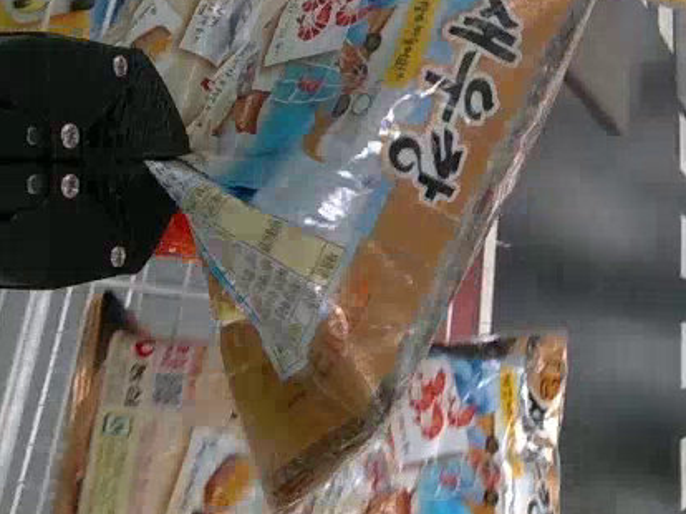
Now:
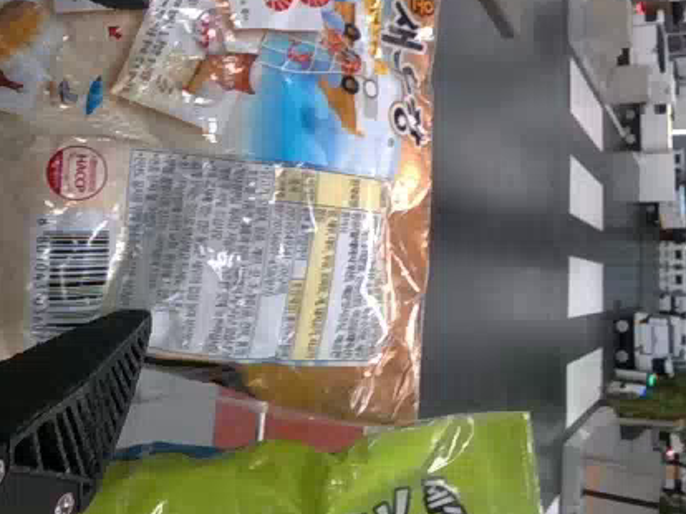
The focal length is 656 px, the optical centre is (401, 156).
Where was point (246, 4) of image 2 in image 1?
[406, 438]
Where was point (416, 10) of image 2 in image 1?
[545, 395]
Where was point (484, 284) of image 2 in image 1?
[591, 354]
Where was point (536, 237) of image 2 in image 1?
[645, 303]
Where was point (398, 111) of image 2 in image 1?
[531, 504]
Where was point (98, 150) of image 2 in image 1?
out of view
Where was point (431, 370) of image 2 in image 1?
hidden
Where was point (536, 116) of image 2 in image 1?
[643, 176]
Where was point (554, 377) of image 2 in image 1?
[667, 451]
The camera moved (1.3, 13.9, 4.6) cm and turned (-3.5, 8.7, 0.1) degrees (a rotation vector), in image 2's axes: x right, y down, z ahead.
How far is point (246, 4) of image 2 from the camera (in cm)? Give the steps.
Match in image 1: (406, 438)
Lens distortion: small
Without the rotation = (406, 438) rotated by (3.5, -8.7, -0.1) degrees = (307, 394)
Disparity in y = 394 − 4 = 390 px
Pixels from centre = 394 − 156 = 238 px
Depth = (focal length × move down − pixels from centre × move ahead) ÷ disparity = (656 × 13.9 − 238 × 4.6) ÷ 390 = (9118.4 − 1094.8) ÷ 390 = 8023.6 ÷ 390 = 20.6 cm
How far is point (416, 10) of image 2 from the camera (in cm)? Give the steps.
Match in image 1: (545, 395)
Lens distortion: small
Without the rotation = (545, 395) rotated by (3.5, -8.7, -0.1) degrees = (442, 346)
Disparity in y = 346 − 10 = 336 px
Pixels from centre = 346 − 156 = 190 px
Depth = (focal length × move down − pixels from centre × move ahead) ÷ disparity = (656 × 13.9 − 190 × 4.6) ÷ 336 = (9118.4 − 874) ÷ 336 = 8244.4 ÷ 336 = 24.5 cm
